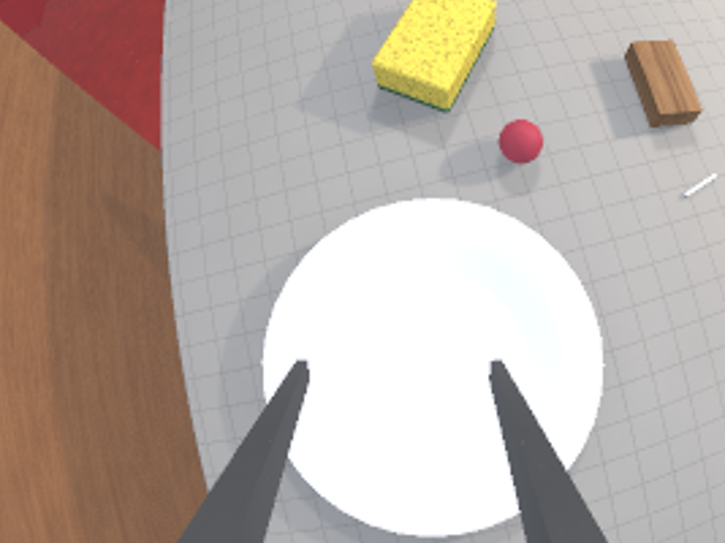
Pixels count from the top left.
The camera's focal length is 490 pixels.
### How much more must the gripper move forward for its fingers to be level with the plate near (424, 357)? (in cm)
17.1cm more.

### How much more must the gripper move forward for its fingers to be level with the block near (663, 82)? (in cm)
24.8cm more.

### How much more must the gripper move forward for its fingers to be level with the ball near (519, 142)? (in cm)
22.0cm more.

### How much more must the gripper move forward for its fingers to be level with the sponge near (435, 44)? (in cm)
26.6cm more.

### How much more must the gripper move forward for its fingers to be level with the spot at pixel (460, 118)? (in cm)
27.3cm more.

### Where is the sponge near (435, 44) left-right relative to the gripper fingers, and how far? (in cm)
Best guess: 2.6cm right.

